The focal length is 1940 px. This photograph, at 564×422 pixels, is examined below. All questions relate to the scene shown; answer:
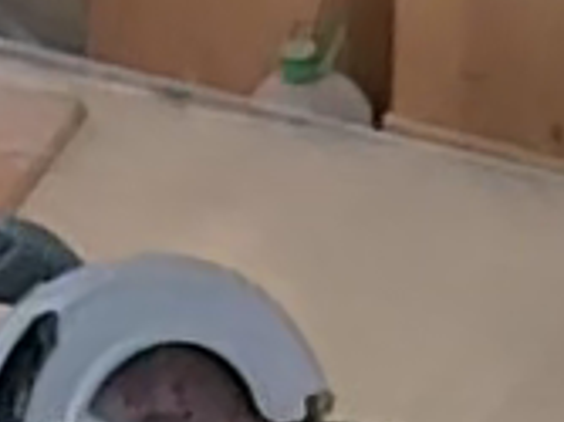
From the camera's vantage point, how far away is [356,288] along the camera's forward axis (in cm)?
136.7

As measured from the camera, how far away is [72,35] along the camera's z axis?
9.255ft

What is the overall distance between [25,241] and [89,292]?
8.7 cm

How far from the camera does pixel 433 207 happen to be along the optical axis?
1.469 meters

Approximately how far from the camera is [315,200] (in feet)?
4.820

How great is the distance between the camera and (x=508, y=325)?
132.4 centimetres

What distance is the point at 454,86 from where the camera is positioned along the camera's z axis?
7.262ft

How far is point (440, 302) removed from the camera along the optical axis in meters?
1.352

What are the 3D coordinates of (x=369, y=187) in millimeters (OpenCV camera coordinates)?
(67, -18, 1496)

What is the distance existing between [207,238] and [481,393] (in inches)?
10.64

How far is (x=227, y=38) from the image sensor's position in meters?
2.383

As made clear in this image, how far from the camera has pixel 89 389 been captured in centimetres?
102.5

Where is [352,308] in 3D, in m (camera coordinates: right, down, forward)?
(0.049, 0.068, 1.345)

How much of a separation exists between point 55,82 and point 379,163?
27.9 centimetres

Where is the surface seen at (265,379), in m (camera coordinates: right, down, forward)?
(-0.009, 0.096, 1.098)

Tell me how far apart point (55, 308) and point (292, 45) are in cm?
133.3
